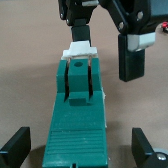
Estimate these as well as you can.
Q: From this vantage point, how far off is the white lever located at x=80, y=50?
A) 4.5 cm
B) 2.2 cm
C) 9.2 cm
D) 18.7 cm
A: D) 18.7 cm
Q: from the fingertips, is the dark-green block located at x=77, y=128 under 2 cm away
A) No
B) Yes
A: A) No
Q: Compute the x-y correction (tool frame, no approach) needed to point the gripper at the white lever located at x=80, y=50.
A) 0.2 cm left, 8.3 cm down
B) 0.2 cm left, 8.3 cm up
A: B) 0.2 cm left, 8.3 cm up
